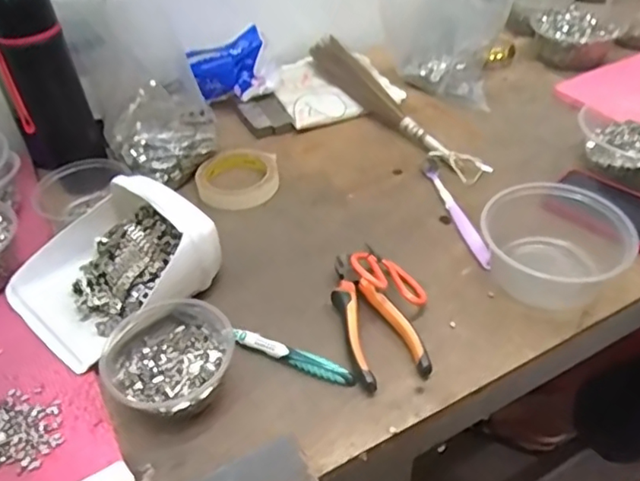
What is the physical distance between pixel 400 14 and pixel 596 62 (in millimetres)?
312

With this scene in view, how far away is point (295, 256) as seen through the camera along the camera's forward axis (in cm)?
63.4

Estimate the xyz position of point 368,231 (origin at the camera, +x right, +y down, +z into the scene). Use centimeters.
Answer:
(5.4, -1.0, 65.6)

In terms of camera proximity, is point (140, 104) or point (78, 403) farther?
point (140, 104)

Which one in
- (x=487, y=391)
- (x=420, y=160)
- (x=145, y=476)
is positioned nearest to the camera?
(x=145, y=476)

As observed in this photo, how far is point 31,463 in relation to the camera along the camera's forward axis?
0.452m

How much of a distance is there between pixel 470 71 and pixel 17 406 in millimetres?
704

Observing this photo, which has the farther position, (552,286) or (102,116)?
(102,116)

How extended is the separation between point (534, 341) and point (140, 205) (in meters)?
0.420

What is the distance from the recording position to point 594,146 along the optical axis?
684 millimetres

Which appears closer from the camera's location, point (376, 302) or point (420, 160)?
point (376, 302)

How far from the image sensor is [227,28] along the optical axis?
842 mm

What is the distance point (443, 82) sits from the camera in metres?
0.833

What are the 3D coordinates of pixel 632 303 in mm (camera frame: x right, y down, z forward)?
(301, 60, 561)

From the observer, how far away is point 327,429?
47.5cm

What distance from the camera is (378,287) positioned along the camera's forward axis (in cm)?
54.7

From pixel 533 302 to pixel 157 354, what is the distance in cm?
35.1

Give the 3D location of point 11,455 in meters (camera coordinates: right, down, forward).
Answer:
(-0.241, 0.168, 0.457)

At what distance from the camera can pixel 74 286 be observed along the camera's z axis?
0.569 m

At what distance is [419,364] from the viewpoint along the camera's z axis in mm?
504

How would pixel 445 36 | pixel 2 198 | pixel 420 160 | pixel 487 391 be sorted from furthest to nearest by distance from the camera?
pixel 445 36 → pixel 420 160 → pixel 2 198 → pixel 487 391

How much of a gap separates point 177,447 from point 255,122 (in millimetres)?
460

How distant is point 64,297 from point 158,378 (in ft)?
0.464
